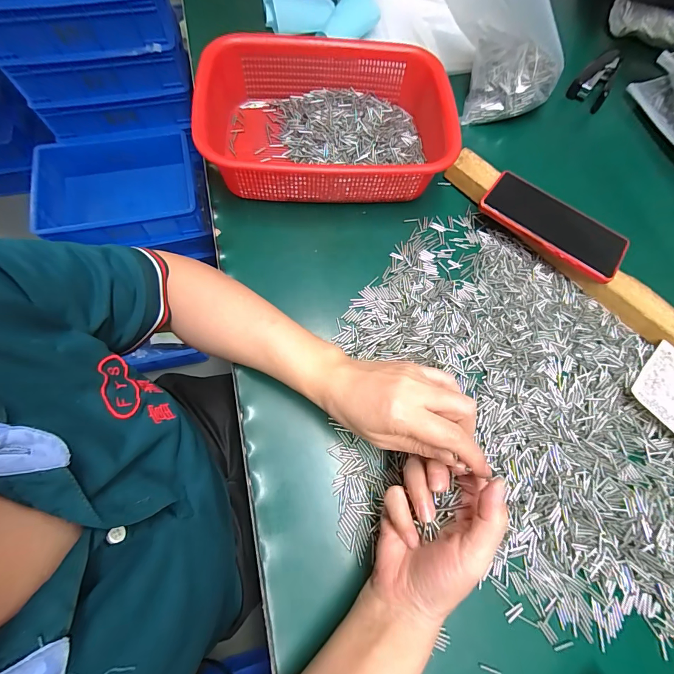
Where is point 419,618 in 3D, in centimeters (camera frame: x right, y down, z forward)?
(5.4, 18.6, 22.9)

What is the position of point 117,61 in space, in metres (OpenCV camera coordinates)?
(-0.534, -0.669, 0.842)

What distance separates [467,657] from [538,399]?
230 millimetres

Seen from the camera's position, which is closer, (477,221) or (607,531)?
(607,531)

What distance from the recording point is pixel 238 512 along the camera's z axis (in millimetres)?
469

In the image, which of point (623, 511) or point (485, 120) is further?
point (485, 120)

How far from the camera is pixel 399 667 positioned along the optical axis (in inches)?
8.88

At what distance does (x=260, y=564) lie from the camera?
0.29 m

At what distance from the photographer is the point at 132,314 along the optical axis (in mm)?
289

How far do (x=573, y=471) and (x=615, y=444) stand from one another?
55mm

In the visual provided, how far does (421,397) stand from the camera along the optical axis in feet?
0.80

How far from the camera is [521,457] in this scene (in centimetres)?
32.7

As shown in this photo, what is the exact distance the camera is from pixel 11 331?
196mm

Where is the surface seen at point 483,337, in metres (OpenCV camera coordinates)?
(0.159, 0.000, 0.376)

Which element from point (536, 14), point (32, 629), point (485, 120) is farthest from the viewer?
point (485, 120)

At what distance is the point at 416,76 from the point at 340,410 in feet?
1.47

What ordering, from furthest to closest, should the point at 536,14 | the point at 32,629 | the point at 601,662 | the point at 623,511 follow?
the point at 536,14, the point at 623,511, the point at 601,662, the point at 32,629

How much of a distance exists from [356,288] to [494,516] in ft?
0.83

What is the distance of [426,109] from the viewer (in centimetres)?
48.1

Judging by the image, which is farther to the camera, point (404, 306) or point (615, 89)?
point (615, 89)

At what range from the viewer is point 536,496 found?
0.32 m

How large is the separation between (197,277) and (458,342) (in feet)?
0.90

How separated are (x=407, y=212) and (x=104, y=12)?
0.88 metres
